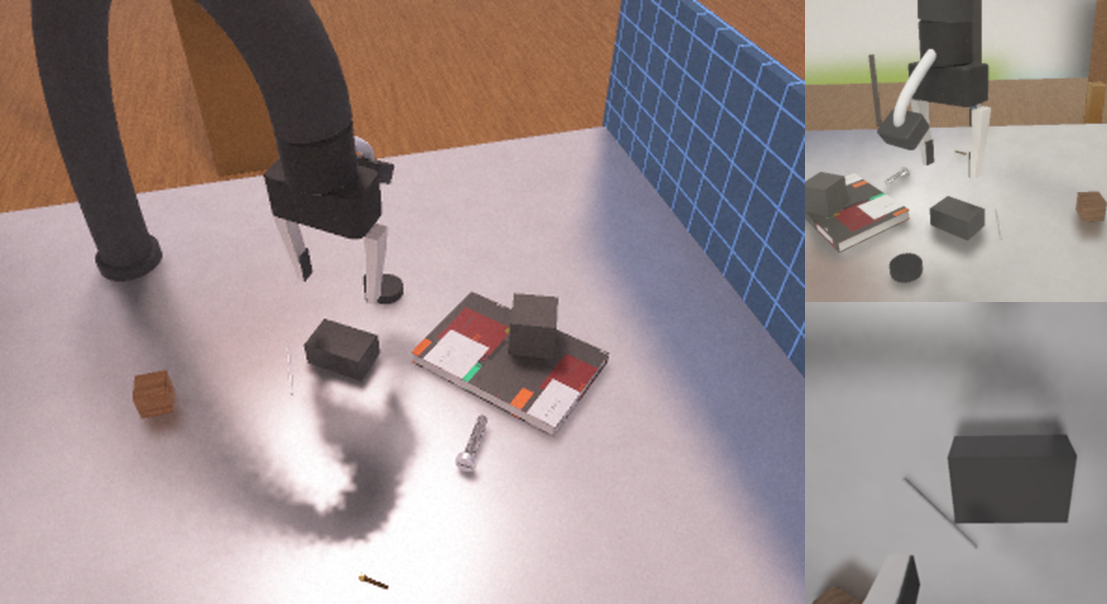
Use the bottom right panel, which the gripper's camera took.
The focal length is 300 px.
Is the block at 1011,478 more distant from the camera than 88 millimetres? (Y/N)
Y
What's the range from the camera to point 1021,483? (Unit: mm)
about 179 millimetres
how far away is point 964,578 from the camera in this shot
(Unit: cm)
about 26.7 centimetres
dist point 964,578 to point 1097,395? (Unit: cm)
about 18.9 centimetres
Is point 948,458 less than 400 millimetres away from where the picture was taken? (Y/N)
Y
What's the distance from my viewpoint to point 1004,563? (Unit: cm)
about 25.3 centimetres
